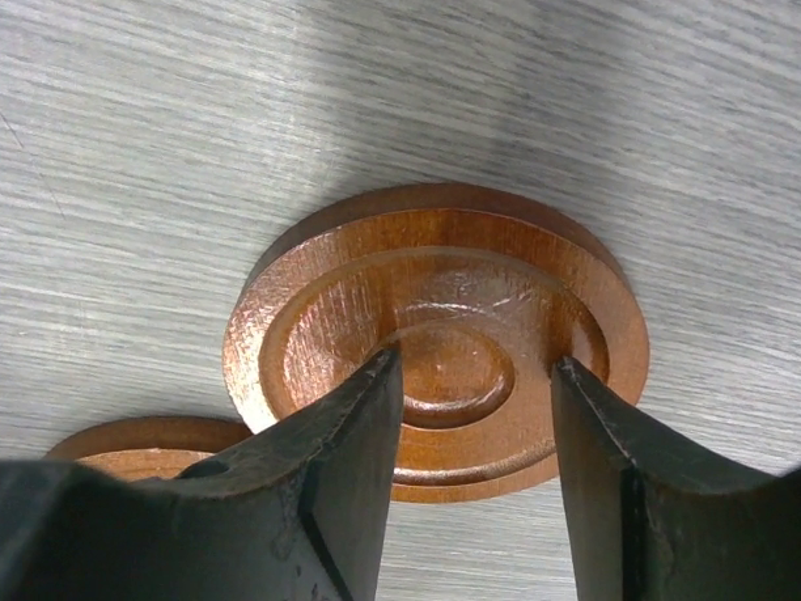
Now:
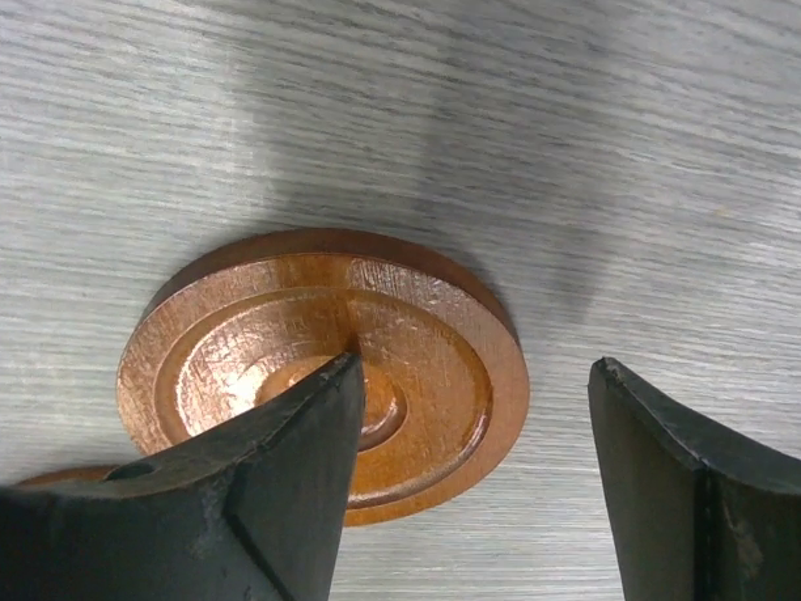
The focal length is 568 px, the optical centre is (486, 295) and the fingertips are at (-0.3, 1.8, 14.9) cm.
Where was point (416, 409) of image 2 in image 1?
[523, 387]
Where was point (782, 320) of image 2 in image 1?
out of view
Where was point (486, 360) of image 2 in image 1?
[610, 342]
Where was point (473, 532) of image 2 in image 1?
[540, 518]
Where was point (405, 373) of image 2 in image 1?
[519, 349]
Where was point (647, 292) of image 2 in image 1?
[781, 282]
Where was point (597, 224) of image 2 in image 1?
[748, 203]
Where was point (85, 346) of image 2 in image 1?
[189, 288]
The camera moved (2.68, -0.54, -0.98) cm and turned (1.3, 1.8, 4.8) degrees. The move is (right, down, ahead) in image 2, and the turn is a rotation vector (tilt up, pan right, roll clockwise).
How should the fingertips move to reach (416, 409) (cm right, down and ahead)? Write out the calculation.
Match in image 1: (523, 387)
Lens distortion: small
With the camera's turn undone = (523, 387) rotated by (-1.3, -1.8, -4.8) degrees = (513, 397)
Disparity in x = 513 - 416 = 97 px
Pixels from centre = 513 - 486 = 27 px
Depth = (focal length * move right - pixels from centre * move ahead) / disparity = (568 * 2.68 - 27 * (-0.98)) / 97 = (1522.24 - (-26.46)) / 97 = 1548.7 / 97 = 16.0 cm
Right of the camera = (x - centre x) * depth / focal length = (416 - 486) * 16.0 / 568 = -2.0 cm
Down from the camera = (y - centre y) * depth / focal length = (409 - 295) * 16.0 / 568 = 3.2 cm
Offset = (right, down, depth) - fingertips = (-2.0, 3.2, 16.0) - (-0.3, 1.8, 14.9) = (-1.7, 1.4, 1.1) cm
Between the fingers? maybe
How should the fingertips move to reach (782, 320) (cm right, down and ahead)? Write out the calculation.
Match in image 1: out of view, so can't triangulate
Depth ≈ 17.5 cm
Right of the camera = (x - centre x) * depth / focal length = (782 - 486) * 17.5 / 568 = 9.1 cm
Down from the camera = (y - centre y) * depth / focal length = (320 - 295) * 17.5 / 568 = 0.8 cm
Offset = (right, down, depth) - fingertips = (9.1, 0.8, 17.5) - (-0.3, 1.8, 14.9) = (9.4, -1.0, 2.6) cm
Between the fingers? no
